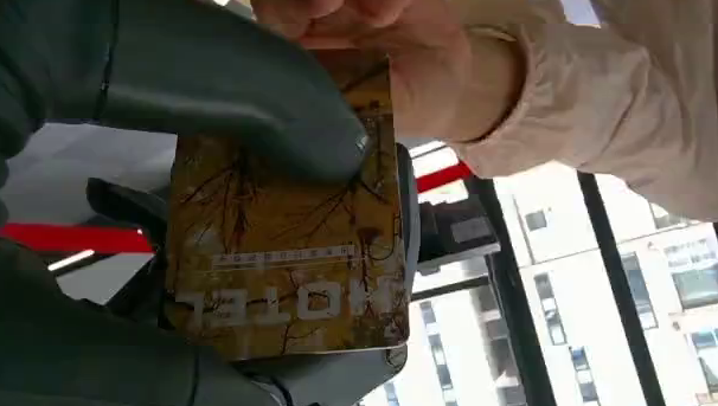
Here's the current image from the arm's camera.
Along the camera's viewing axis, the spot at pixel (563, 259) is 3.21 m out.
With the spot at pixel (713, 23) set to zero depth, the spot at pixel (422, 350) sits at 2.91 m.
Judging by eye, the spot at pixel (547, 316) is 3.20 m from the camera.
The spot at pixel (699, 266) is at a depth of 2.90 m.
Measured from the camera, the spot at pixel (624, 203) is 3.11 m away.
From where the picture was taken, the spot at pixel (707, 342) is about 2.81 m away.
The distance from the spot at pixel (713, 23) to the spot at pixel (422, 350) is 3.16 m.
